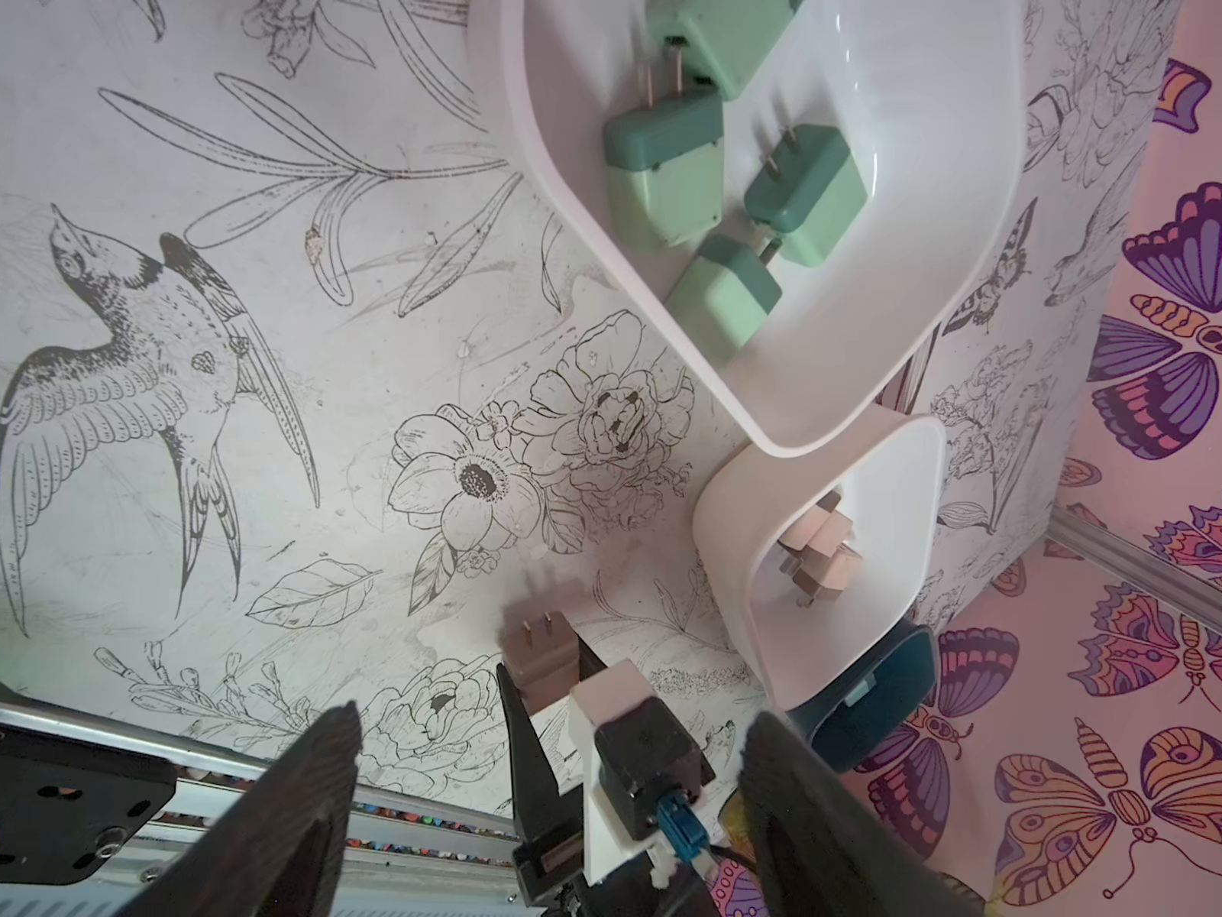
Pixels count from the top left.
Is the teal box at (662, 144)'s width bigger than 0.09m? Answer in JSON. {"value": false}
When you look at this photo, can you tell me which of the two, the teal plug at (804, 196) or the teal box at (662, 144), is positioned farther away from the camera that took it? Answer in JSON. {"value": "teal plug"}
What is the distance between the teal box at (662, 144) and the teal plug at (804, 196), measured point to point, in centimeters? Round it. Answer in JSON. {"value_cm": 8}
